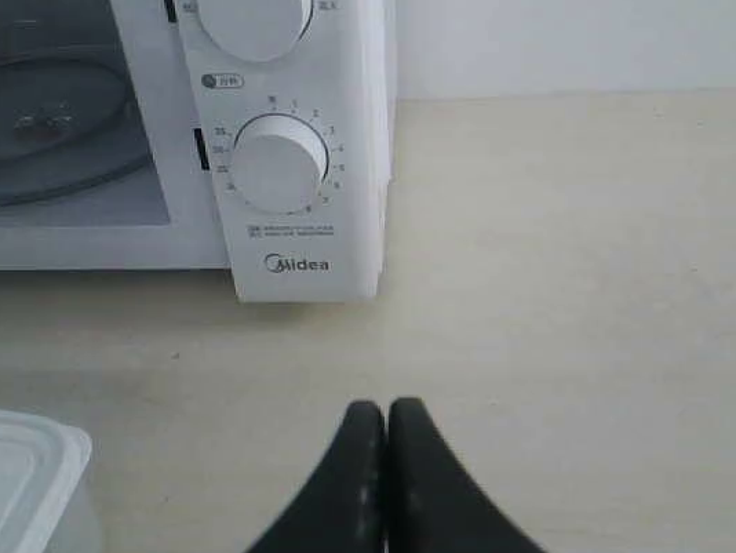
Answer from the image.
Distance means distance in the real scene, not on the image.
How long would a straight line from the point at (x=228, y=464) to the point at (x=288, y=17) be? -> 20.4 centimetres
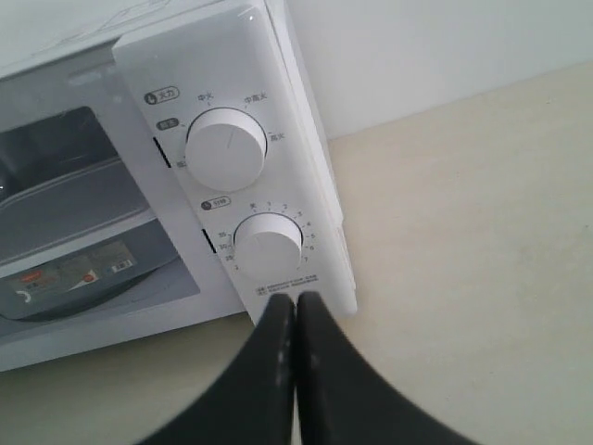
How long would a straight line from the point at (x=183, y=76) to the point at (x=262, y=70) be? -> 4.1 centimetres
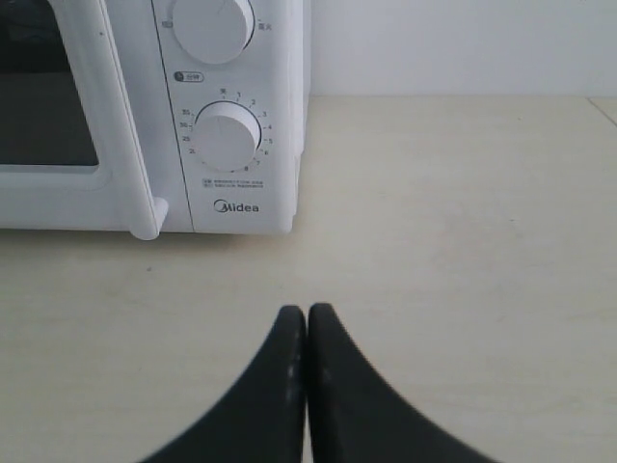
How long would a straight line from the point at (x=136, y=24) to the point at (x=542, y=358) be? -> 33.2 centimetres
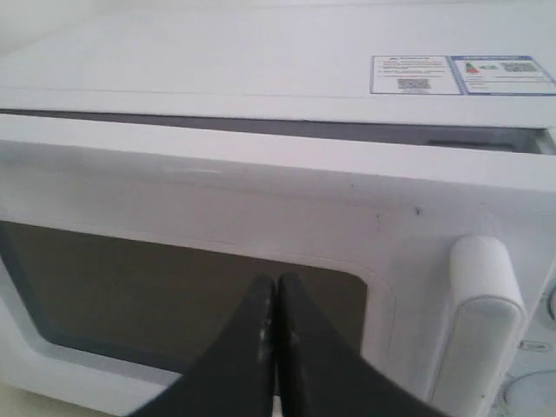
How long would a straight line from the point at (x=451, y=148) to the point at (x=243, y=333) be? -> 12.2 centimetres
